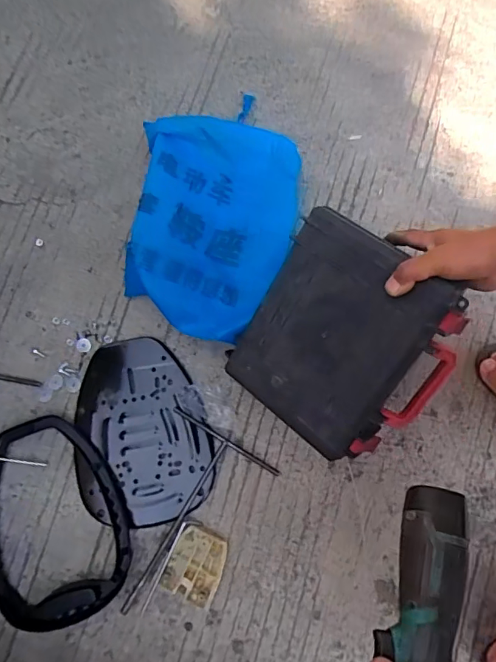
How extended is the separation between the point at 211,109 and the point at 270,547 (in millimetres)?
763

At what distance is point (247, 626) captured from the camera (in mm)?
702

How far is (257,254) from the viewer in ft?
2.48

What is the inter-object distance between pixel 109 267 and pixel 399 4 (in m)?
0.75

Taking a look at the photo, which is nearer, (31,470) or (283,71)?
(31,470)

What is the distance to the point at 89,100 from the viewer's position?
0.86 meters

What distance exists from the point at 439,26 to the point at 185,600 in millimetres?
1107

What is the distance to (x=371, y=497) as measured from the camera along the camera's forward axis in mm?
735

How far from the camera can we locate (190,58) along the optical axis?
0.88 meters

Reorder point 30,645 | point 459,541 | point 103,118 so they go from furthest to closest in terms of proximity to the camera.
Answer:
point 103,118 → point 30,645 → point 459,541

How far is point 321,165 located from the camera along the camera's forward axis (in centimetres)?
84.7

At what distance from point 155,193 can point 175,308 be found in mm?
181

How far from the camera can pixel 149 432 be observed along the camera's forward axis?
2.446ft

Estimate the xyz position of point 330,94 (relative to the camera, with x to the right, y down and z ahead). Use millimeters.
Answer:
(153, -439, 862)

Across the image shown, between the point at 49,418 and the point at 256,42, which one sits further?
the point at 256,42

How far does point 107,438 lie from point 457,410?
0.57 m

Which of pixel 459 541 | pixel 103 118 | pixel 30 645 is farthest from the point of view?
pixel 103 118

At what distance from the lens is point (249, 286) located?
741mm

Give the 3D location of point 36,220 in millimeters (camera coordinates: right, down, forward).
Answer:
(-372, -194, 814)

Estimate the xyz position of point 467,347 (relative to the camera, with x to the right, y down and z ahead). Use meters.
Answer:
(0.364, 0.027, 0.769)

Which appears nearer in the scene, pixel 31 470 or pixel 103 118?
pixel 31 470

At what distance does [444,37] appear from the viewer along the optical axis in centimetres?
88.4

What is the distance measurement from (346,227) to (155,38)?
0.60 meters
